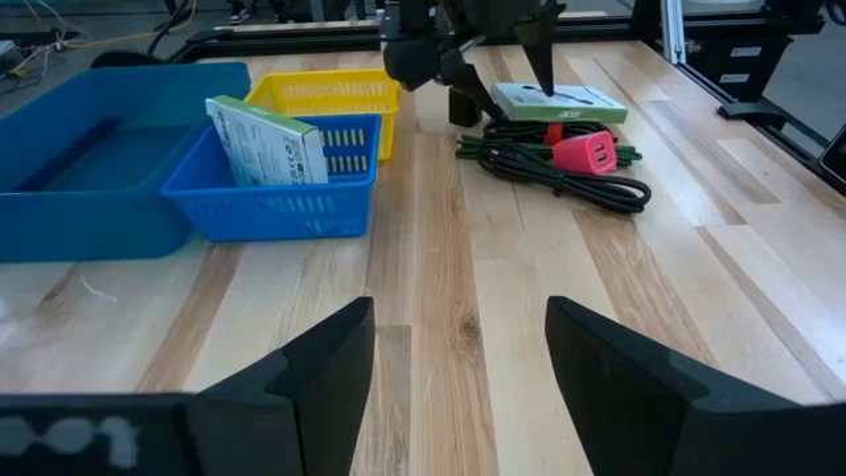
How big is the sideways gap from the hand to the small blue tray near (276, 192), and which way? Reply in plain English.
Roughly 0.115 m left for the small blue tray near (276, 192).
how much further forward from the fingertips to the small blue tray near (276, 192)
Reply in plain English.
0.196 m from the fingertips.
